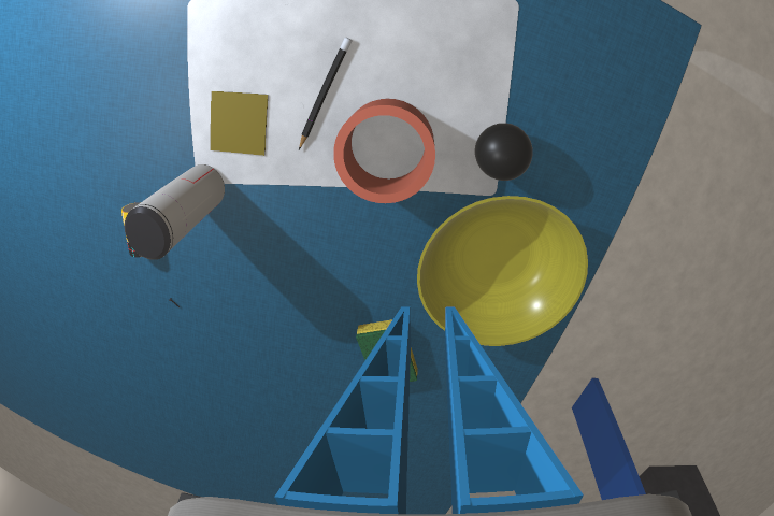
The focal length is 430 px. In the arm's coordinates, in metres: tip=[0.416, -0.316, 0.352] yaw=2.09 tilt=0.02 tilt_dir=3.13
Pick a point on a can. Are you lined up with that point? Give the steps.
Can: at (173, 211)
Where the gripper would land: (425, 147)
Gap right in the picture ≈ -0.228 m
Gap up in the picture ≈ -0.031 m
Picture right, in the arm's axes = (cos(yaw), sin(yaw)) = (cos(2.09), sin(2.09)) = (-0.496, 0.868)
Picture up, in the arm's axes = (-sin(yaw), cos(yaw)) = (-0.868, -0.496)
Move = gap right × picture right + gap up × picture up = -0.228 × (-0.496, 0.868) + (-0.031) × (-0.868, -0.496) = (0.140, -0.183) m
New position = tip + move = (0.416, -0.316) + (0.140, -0.183) = (0.556, -0.499) m
Distance to move = √(0.140² + (-0.183)²) = 0.230 m
Lined up (within 0.02 m)? 0.230 ≥ 0.02, so no
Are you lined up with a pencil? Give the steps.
Pencil: at (325, 89)
Where the gripper would land: (425, 147)
Gap right in the picture ≈ -0.098 m
Gap up in the picture ≈ 0.052 m
Picture right, in the arm's axes = (cos(yaw), sin(yaw)) = (cos(2.09), sin(2.09)) = (-0.496, 0.868)
Picture up, in the arm's axes = (-sin(yaw), cos(yaw)) = (-0.868, -0.496)
Move = gap right × picture right + gap up × picture up = -0.098 × (-0.496, 0.868) + 0.052 × (-0.868, -0.496) = (0.003, -0.111) m
New position = tip + move = (0.416, -0.316) + (0.003, -0.111) = (0.419, -0.427) m
Distance to move = √(0.003² + (-0.111)²) = 0.111 m
Lined up (within 0.02 m)? 0.111 ≥ 0.02, so no
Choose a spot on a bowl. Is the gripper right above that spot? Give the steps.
Bowl: at (503, 269)
Where the gripper would land: (425, 147)
Gap right in the picture ≈ 0.091 m
Gap up in the picture ≈ -0.156 m
Picture right, in the arm's axes = (cos(yaw), sin(yaw)) = (cos(2.09), sin(2.09)) = (-0.496, 0.868)
Picture up, in the arm's axes = (-sin(yaw), cos(yaw)) = (-0.868, -0.496)
Move = gap right × picture right + gap up × picture up = 0.091 × (-0.496, 0.868) + (-0.156) × (-0.868, -0.496) = (0.090, 0.156) m
New position = tip + move = (0.416, -0.316) + (0.090, 0.156) = (0.506, -0.160) m
Distance to move = √(0.090² + 0.156²) = 0.180 m
Lined up (within 0.02 m)? 0.180 ≥ 0.02, so no
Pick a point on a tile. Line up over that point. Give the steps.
Tile: at (239, 123)
Where the gripper would land: (425, 147)
Gap right in the picture ≈ -0.197 m
Gap up in the picture ≈ 0.025 m
Picture right, in the arm's axes = (cos(yaw), sin(yaw)) = (cos(2.09), sin(2.09)) = (-0.496, 0.868)
Picture up, in the arm's axes = (-sin(yaw), cos(yaw)) = (-0.868, -0.496)
Move = gap right × picture right + gap up × picture up = -0.197 × (-0.496, 0.868) + 0.025 × (-0.868, -0.496) = (0.076, -0.183) m
New position = tip + move = (0.416, -0.316) + (0.076, -0.183) = (0.492, -0.499) m
Distance to move = √(0.076² + (-0.183)²) = 0.198 m
Already lined up (within 0.02 m)? 0.198 ≥ 0.02, so no
